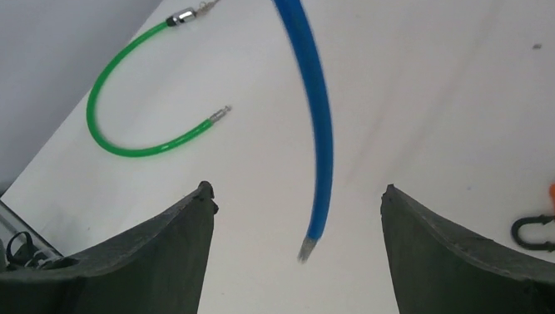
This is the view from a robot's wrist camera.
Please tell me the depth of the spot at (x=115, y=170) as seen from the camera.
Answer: 58.6 cm
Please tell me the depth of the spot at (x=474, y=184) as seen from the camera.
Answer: 37.5 cm
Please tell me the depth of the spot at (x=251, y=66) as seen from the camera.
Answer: 58.4 cm
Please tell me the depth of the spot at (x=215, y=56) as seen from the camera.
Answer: 62.7 cm
